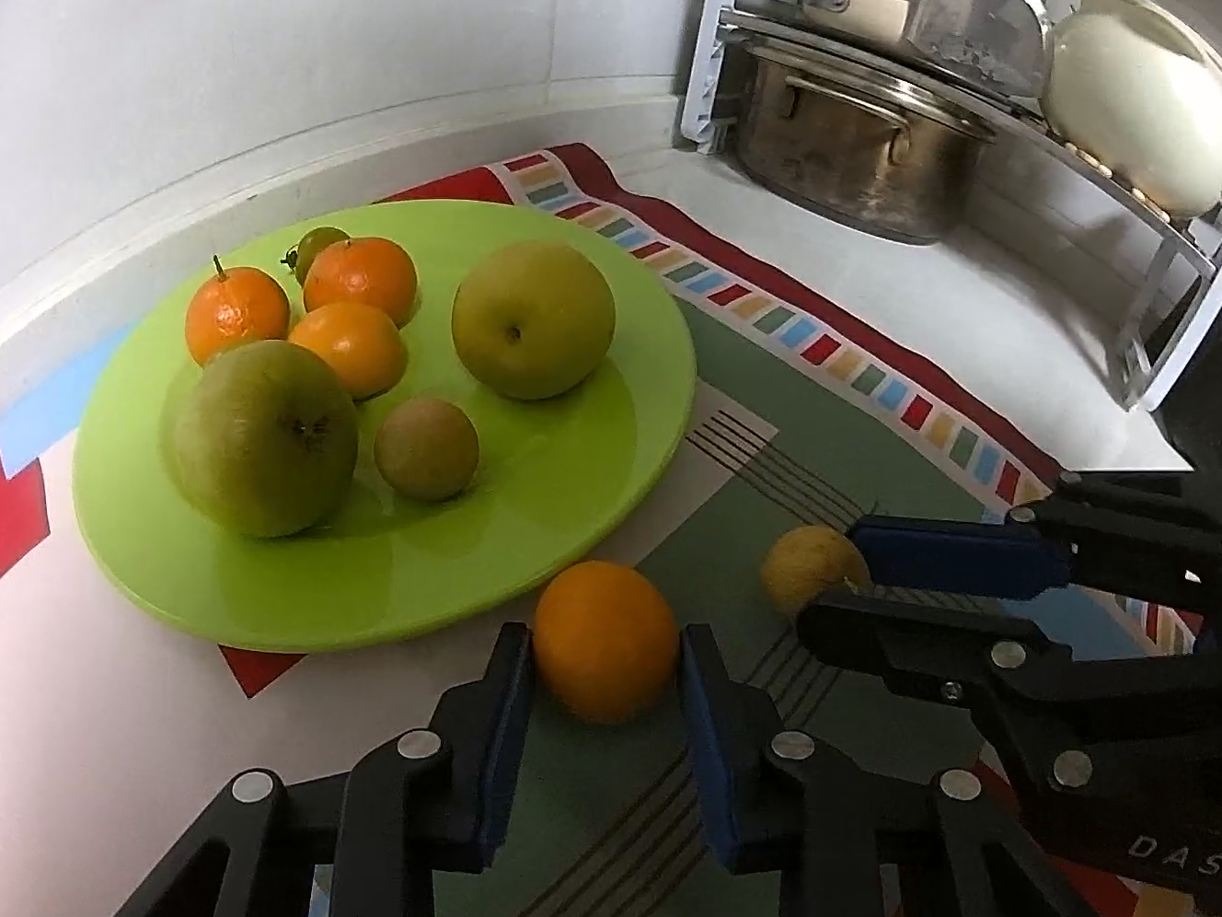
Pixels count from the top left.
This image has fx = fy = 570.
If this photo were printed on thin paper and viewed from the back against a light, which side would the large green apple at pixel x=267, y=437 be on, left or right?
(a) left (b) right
(b)
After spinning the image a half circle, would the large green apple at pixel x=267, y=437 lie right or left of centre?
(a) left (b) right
(b)
